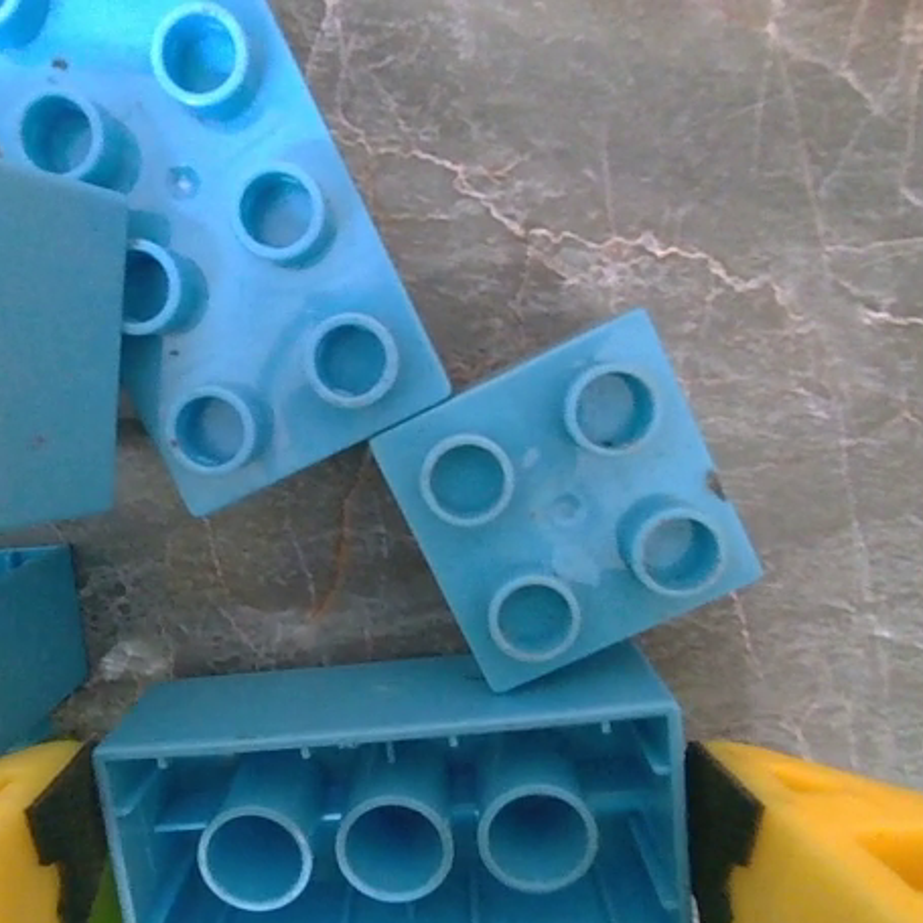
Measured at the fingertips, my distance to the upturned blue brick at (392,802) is 0.3 inches.
